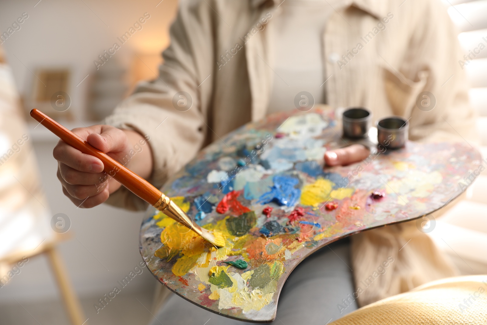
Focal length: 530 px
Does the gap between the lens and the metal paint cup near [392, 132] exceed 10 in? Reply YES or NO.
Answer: YES.
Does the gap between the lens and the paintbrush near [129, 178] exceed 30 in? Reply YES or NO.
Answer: NO.
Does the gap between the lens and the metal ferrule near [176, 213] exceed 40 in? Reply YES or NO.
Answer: NO.
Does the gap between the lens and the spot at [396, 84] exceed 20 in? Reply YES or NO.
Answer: YES.
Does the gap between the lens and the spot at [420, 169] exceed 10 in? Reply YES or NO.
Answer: YES.
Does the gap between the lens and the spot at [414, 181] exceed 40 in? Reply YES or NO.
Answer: NO.
